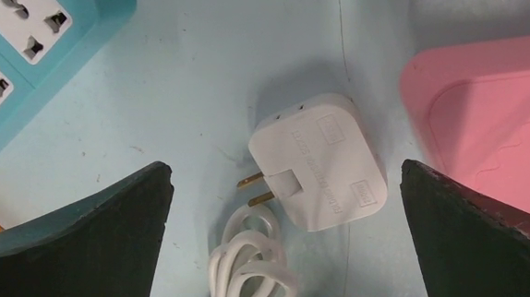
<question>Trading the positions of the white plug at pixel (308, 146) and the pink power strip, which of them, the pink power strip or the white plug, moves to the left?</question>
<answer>the pink power strip</answer>
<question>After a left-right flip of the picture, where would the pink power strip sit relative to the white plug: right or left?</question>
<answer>left</answer>
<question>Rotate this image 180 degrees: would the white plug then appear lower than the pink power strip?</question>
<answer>no</answer>
